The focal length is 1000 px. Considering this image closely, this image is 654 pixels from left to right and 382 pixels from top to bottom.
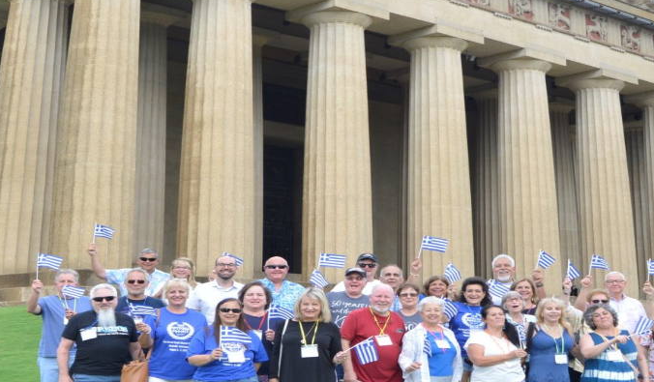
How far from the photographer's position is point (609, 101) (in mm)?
32944

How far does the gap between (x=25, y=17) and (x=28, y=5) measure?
0.35 m

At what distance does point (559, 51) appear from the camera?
31.5 metres

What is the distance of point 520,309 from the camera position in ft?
35.7

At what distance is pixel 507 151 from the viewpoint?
30571 mm

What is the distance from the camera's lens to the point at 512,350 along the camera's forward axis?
10392mm

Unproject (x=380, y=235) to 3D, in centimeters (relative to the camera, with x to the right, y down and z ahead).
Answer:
(201, 166, 3737)

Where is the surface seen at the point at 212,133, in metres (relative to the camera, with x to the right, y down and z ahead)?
(-2.68, -1.34, 23.44)

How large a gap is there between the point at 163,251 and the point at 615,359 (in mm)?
20734

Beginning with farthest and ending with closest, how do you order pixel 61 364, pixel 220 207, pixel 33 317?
pixel 220 207, pixel 33 317, pixel 61 364

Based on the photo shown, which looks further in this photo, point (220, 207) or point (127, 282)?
point (220, 207)

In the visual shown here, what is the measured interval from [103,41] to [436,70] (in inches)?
398

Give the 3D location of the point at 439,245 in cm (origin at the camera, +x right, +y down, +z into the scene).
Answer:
(234, 112, 2072)

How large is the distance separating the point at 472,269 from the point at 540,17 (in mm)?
9105

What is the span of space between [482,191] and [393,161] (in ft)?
14.4

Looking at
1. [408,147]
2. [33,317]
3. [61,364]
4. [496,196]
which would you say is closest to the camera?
[61,364]

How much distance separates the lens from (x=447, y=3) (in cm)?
2882

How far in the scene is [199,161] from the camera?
23.3m

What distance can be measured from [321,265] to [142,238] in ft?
32.0

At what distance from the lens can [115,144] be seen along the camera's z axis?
73.2ft

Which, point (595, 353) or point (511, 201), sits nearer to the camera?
point (595, 353)

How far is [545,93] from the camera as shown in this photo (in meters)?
31.0

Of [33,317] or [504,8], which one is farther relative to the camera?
[504,8]
